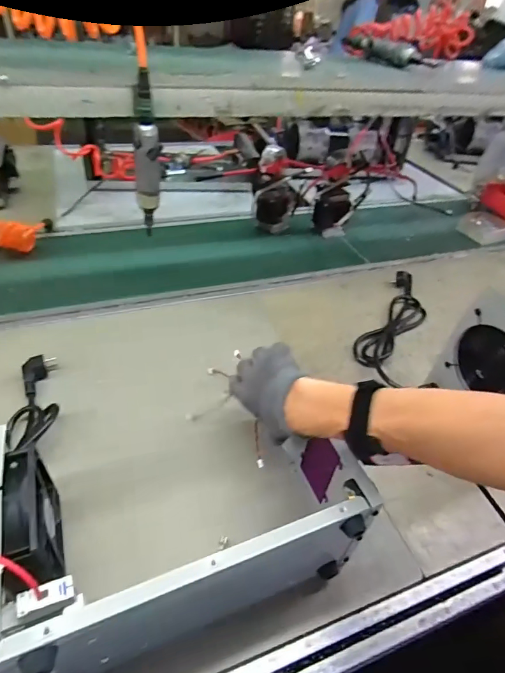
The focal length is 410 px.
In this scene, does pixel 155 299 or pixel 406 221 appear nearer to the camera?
pixel 155 299

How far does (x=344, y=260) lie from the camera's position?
3.447 ft

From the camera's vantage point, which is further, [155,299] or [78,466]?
[155,299]

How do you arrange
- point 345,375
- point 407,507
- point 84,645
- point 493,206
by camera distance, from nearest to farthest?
point 84,645 < point 407,507 < point 345,375 < point 493,206

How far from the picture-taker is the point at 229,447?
1.969 feet

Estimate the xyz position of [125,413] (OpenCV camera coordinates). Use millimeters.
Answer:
(-196, 120, 633)

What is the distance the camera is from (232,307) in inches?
34.18

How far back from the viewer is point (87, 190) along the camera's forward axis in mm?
1200

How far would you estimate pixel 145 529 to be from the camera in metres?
0.545

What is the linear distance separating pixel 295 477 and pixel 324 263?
59.6cm

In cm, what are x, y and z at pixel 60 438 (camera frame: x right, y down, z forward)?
(-27.8, 14.9, 59.3)

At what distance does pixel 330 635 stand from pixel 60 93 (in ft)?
2.570

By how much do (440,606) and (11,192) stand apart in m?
1.419

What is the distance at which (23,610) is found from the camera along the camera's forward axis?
343 millimetres

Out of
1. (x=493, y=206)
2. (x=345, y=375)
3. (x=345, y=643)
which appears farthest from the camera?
(x=493, y=206)

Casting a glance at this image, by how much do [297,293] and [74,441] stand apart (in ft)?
1.794

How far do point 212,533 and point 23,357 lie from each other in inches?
17.45

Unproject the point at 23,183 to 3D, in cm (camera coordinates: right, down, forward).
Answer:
(-71.5, -47.9, 127.3)

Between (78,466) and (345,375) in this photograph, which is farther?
(345,375)

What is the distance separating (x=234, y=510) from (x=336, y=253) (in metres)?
0.712

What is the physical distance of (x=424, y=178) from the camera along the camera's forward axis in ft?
5.255

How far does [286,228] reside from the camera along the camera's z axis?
1.134 meters

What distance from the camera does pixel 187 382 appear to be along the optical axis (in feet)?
2.252
